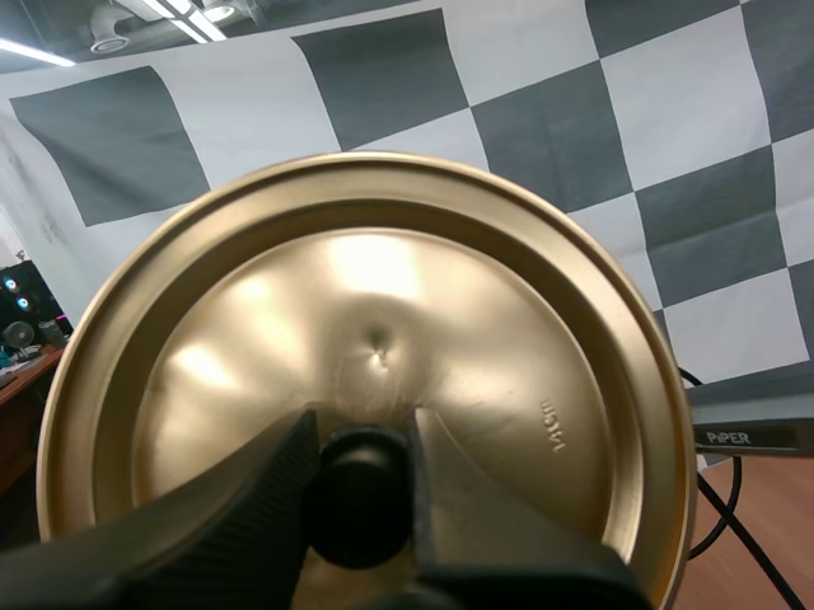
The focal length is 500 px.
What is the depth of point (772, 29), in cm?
57.5
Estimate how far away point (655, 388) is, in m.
0.144
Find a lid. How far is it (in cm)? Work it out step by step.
Pixel: (354, 286)
Endpoints: (77, 330), (683, 397)
Span in the image = √((683 − 77)² + (397 − 330)²) = 610 px
Physical span ≈ 17.6 cm
Depth = focal length × physical span ÷ span in the image = 500 × 17.6 ÷ 610 = 14.4 cm
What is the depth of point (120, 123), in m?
0.567
